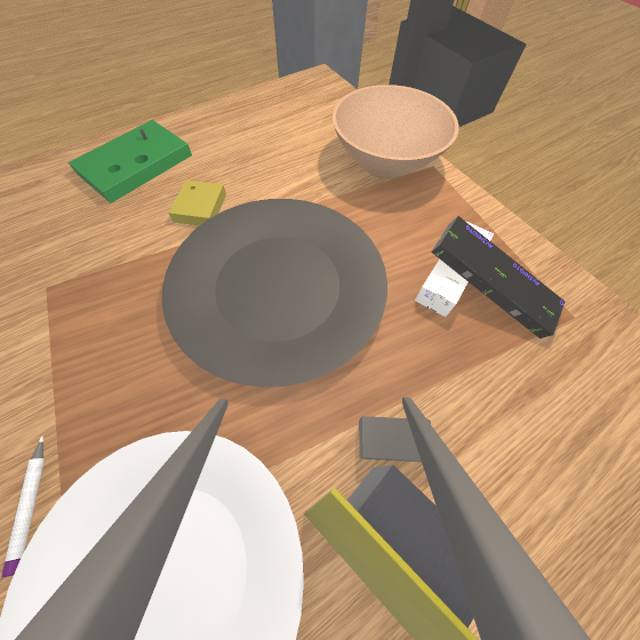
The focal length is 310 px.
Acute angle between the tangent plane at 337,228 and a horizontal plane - 16 degrees
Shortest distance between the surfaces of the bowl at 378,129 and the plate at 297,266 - 8 centimetres
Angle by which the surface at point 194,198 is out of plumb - 90 degrees
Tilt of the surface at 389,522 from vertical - 90 degrees
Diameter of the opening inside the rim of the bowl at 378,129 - 17 centimetres
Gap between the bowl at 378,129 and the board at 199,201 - 18 centimetres
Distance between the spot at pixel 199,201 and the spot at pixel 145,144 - 16 centimetres
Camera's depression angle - 63 degrees
